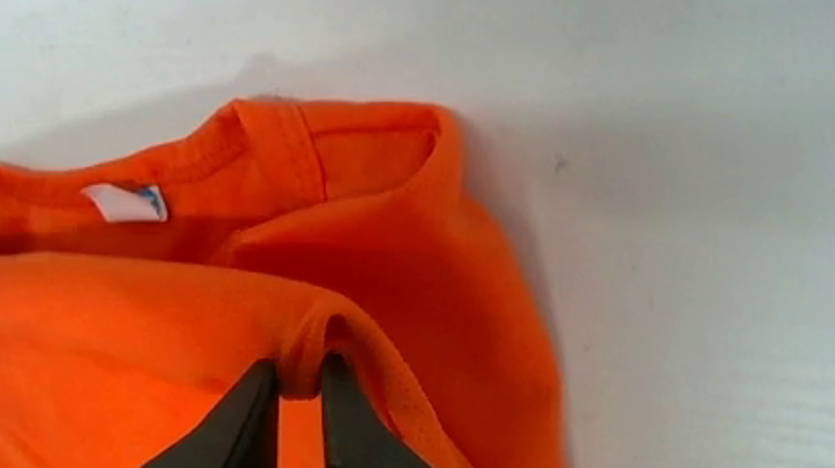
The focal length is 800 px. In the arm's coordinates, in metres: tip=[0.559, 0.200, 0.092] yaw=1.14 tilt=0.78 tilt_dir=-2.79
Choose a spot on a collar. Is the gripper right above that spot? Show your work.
Collar: at (259, 153)
Spot straight below the gripper: (360, 335)
Offset right in the image ≈ -0.052 m
Offset up in the image ≈ 0.027 m
Image right, in the arm's axes = (cos(yaw), sin(yaw)) = (cos(1.14), sin(1.14)) = (0.418, 0.909)
Image up, in the arm's axes = (-sin(yaw), cos(yaw)) = (-0.909, 0.418)
Move = offset right · image right + offset up · image up = -0.052 · (0.418, 0.909) + 0.027 · (-0.909, 0.418) = (-0.046, -0.036) m
Target = tip + move = (0.559, 0.200) + (-0.046, -0.036) = (0.513, 0.164) m
Distance to move = √((-0.046)² + (-0.036)²) = 0.058 m
Lined up (within 0.02 m)? 0.058 ≥ 0.02, so no
